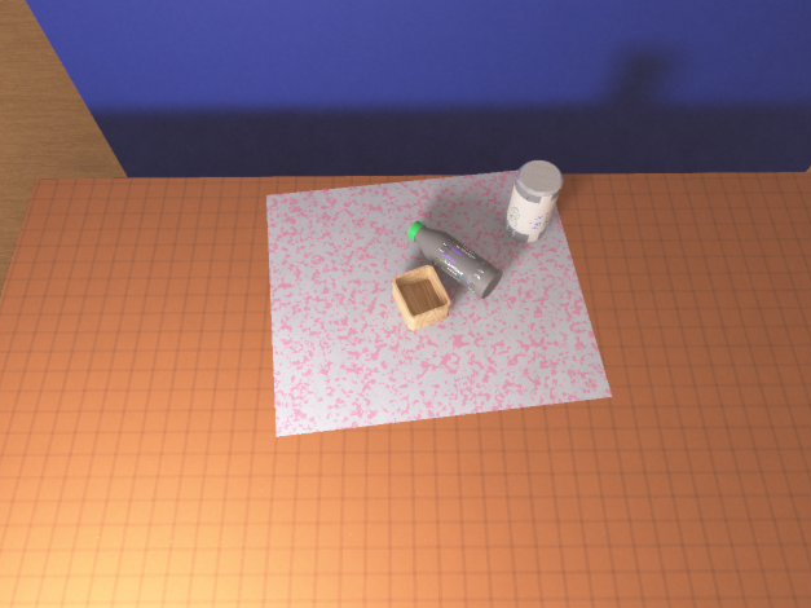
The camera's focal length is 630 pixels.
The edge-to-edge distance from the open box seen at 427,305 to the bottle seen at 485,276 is 1.5 cm.
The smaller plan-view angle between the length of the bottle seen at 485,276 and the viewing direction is 50°.
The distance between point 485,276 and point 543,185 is 15.1 cm.
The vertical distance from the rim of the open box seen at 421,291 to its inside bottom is 3.3 cm.
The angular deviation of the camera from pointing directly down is 29°.
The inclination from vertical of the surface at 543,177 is 90°.
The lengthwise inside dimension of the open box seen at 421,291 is 6.8 cm.
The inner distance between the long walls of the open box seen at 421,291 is 5.7 cm.
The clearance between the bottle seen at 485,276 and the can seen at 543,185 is 7.7 cm.
